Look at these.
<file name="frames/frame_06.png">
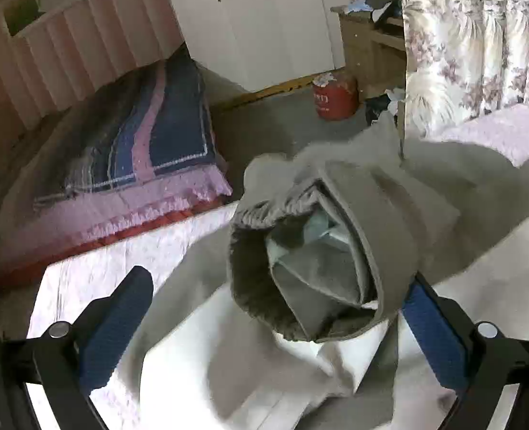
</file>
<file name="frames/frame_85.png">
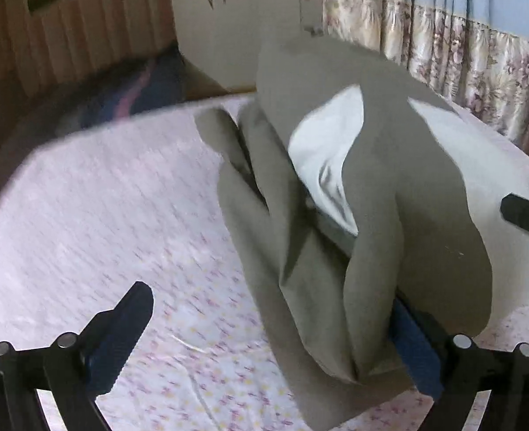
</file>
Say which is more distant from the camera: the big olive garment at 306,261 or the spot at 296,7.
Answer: The spot at 296,7
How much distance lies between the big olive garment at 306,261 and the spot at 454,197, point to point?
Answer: 0.3 feet
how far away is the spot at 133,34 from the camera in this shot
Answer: 7.4 feet
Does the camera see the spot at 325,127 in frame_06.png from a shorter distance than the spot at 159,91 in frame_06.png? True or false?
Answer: False
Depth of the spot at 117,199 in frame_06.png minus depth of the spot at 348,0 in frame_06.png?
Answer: -2.6 feet
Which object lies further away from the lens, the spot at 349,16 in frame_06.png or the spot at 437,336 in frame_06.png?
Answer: The spot at 349,16 in frame_06.png
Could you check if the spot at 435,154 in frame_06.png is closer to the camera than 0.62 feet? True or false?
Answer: False
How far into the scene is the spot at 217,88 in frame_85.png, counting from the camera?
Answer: 8.0 feet
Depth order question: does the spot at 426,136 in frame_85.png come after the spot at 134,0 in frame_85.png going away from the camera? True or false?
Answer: False
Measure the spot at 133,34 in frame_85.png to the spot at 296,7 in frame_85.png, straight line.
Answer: 5.8 feet
